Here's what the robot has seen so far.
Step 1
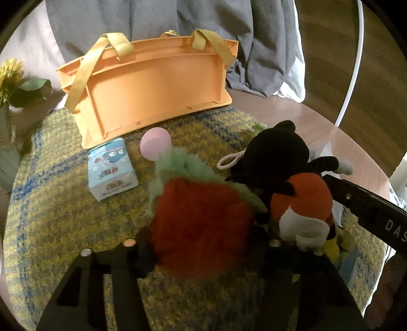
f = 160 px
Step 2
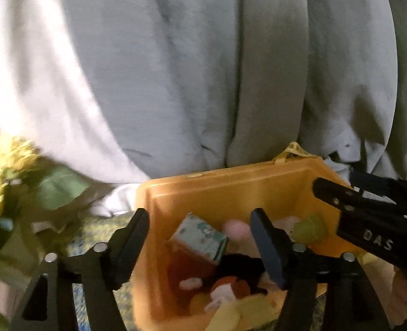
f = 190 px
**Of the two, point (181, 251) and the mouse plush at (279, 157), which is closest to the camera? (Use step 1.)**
Point (181, 251).

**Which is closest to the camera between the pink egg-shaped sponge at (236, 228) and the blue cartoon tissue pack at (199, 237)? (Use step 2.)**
The blue cartoon tissue pack.

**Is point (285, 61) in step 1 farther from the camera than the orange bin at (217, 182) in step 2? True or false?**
True.

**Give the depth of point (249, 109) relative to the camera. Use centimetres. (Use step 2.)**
~23.4 cm.

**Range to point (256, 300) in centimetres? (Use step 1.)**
~8.8 cm.

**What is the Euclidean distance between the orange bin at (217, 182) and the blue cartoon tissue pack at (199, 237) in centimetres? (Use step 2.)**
~7.9 cm.

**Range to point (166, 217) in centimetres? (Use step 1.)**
~8.2 cm.

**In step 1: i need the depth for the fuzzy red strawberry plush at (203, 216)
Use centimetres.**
~8.1 cm.

